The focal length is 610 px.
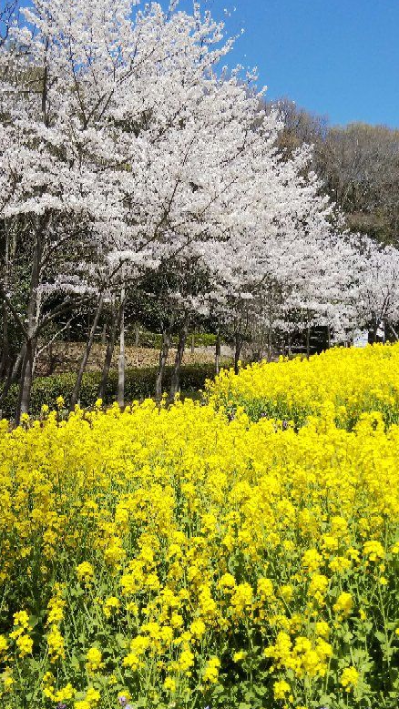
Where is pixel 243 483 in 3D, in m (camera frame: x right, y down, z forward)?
(0.34, 0.98, 4.61)

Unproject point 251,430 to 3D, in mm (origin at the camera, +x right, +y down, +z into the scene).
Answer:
(592, 856, 6881)

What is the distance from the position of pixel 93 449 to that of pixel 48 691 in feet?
10.2

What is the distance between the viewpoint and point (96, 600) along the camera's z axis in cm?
381

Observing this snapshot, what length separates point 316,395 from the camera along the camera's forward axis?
9.69 metres

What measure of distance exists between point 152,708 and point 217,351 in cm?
1667

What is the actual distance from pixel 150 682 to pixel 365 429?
3450 mm

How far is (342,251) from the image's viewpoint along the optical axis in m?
25.0

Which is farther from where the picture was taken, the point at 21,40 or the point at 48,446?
the point at 21,40

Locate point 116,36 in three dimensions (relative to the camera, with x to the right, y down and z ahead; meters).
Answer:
(-1.37, -5.21, 10.09)

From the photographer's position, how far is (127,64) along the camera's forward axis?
33.7 ft

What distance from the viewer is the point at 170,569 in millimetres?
3996

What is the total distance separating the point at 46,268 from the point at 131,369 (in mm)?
10397

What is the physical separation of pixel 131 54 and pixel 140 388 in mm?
11440

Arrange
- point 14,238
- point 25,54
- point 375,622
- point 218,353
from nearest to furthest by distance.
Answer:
1. point 375,622
2. point 25,54
3. point 14,238
4. point 218,353

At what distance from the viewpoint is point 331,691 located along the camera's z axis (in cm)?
324

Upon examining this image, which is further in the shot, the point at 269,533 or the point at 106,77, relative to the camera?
the point at 106,77

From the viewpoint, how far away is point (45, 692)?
309 centimetres

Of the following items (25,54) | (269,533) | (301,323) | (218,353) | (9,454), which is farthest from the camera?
(301,323)

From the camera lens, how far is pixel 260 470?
16.8 feet

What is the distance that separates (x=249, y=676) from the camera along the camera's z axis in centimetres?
351

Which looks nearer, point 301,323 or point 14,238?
point 14,238

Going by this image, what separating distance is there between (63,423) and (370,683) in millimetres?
4816
